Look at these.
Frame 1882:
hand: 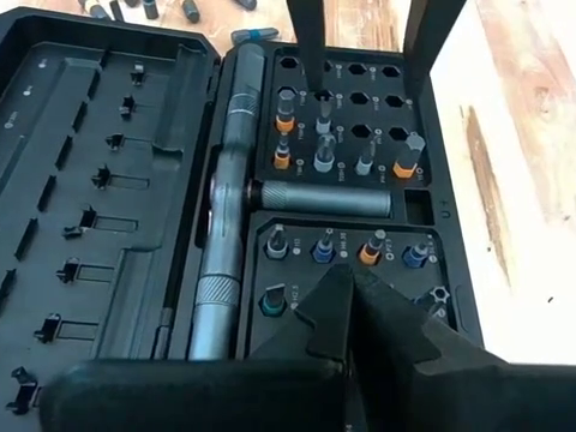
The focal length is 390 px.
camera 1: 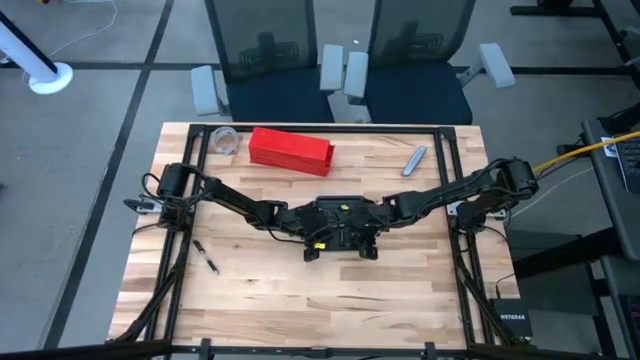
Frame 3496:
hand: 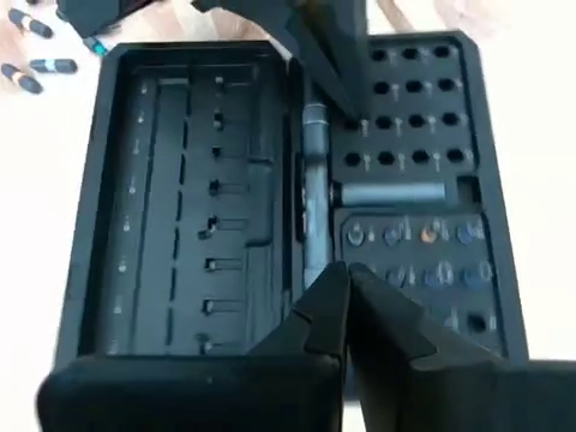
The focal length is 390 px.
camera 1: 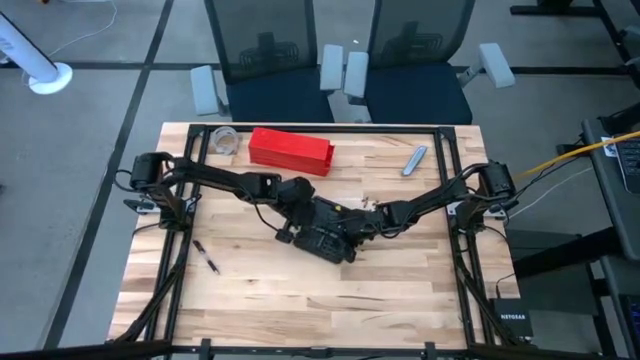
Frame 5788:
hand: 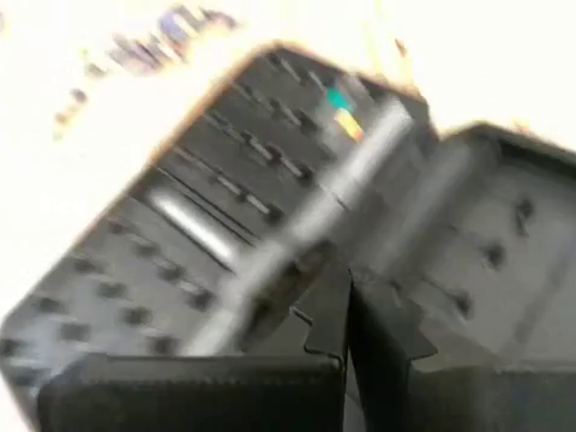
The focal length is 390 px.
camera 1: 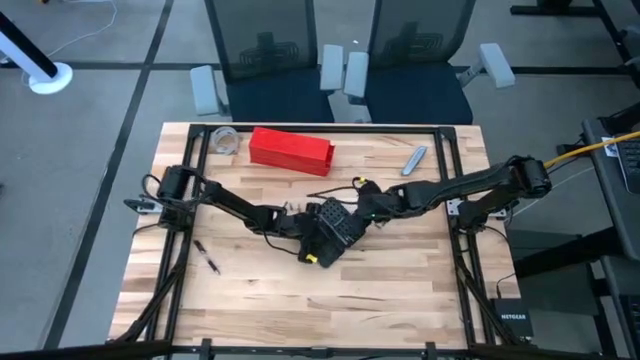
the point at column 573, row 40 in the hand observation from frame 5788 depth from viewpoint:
6.1 inches
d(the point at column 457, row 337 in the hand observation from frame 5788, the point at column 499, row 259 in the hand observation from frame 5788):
2.4 inches
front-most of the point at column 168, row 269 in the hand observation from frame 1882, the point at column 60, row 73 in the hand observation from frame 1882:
the point at column 168, row 269 in the hand observation from frame 1882
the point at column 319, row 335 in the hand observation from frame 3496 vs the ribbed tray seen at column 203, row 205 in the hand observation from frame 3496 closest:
the point at column 319, row 335 in the hand observation from frame 3496
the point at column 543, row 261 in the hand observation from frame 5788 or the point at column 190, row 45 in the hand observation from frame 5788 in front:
the point at column 543, row 261 in the hand observation from frame 5788
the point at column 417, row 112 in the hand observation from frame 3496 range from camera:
7.1 inches
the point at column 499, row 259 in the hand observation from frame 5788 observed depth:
4.5 inches
